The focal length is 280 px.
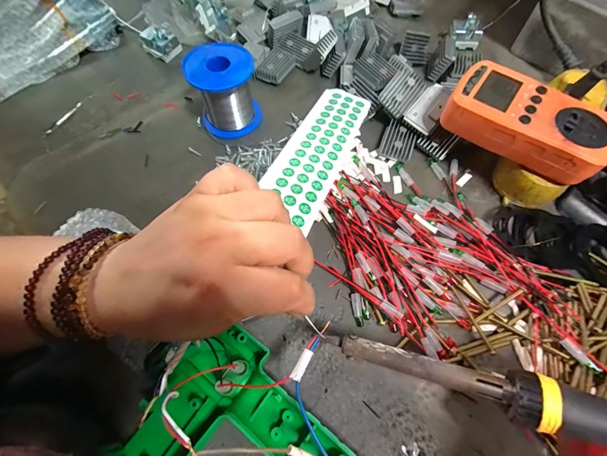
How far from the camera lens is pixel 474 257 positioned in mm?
248

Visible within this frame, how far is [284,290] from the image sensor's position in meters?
0.14

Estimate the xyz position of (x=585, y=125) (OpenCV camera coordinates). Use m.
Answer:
(0.227, -0.082, 0.229)

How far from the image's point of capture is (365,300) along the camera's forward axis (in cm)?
23.7

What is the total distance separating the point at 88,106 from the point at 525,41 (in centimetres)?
54.1

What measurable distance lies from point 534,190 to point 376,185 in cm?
13.7

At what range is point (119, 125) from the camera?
309mm

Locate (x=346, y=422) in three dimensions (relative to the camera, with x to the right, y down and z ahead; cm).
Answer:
(3.1, 13.8, 20.2)

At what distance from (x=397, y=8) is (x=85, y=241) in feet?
1.56

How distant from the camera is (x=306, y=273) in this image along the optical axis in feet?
0.55

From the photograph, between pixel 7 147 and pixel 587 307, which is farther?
pixel 7 147

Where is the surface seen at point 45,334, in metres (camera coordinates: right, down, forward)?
(-0.143, 0.059, 0.157)

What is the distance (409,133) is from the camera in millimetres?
299

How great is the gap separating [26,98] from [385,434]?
49.4cm

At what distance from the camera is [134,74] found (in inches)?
13.90

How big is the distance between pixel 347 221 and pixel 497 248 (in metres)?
0.13

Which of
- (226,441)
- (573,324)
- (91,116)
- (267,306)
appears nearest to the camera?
(267,306)

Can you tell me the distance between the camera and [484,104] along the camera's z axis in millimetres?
240

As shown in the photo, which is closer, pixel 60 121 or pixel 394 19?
pixel 60 121

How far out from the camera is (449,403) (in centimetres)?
20.9

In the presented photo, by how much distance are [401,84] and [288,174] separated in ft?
0.56

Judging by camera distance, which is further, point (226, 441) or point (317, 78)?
point (317, 78)

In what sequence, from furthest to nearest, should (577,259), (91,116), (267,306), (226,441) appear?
(91,116) → (577,259) → (226,441) → (267,306)
